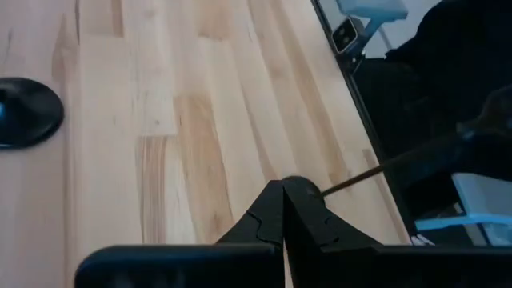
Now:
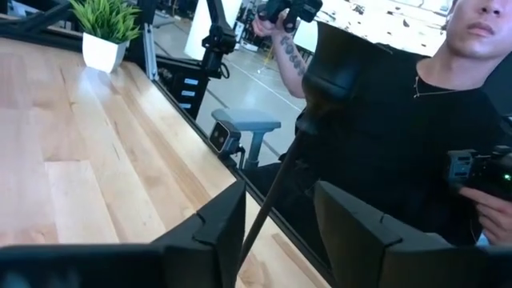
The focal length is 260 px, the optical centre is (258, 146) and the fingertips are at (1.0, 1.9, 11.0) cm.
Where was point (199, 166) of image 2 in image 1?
[316, 64]
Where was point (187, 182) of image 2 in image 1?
[304, 80]
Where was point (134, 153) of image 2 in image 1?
[263, 38]
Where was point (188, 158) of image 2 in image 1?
[308, 52]
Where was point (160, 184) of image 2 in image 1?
[282, 77]
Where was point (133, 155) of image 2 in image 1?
[263, 41]
